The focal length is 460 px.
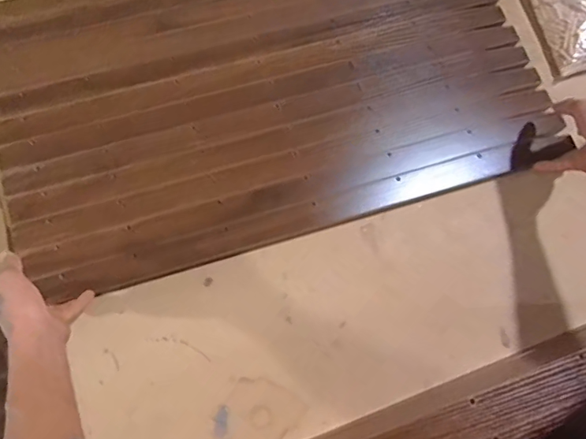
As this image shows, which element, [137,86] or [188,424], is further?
[137,86]

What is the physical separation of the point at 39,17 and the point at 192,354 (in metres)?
0.553

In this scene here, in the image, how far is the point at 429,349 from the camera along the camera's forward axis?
2.080 feet

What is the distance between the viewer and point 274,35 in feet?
2.327

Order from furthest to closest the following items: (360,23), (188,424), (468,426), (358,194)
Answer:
(360,23), (358,194), (188,424), (468,426)

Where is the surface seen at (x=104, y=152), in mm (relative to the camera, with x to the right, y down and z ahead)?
(-267, -94, 634)

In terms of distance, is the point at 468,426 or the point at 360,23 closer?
the point at 468,426

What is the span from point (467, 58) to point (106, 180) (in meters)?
0.582

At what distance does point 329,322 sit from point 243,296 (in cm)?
12.3

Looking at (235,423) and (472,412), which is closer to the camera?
(472,412)

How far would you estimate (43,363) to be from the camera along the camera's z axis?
16.21 inches

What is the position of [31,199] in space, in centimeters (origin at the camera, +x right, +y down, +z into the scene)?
(-35.6, -2.8, 60.6)

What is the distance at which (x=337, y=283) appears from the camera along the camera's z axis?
644 mm

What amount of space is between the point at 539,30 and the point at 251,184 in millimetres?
559

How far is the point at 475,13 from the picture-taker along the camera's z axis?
767 millimetres

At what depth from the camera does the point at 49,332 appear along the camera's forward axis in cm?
44.4

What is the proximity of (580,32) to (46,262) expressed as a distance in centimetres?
88.2

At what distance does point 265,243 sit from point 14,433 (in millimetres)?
363

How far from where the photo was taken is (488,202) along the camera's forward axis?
691mm

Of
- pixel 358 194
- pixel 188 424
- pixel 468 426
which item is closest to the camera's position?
pixel 468 426

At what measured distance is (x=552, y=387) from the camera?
1.573ft

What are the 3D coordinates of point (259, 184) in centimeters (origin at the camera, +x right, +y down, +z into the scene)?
(-4.9, -4.9, 64.2)

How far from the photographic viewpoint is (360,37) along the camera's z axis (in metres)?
0.727
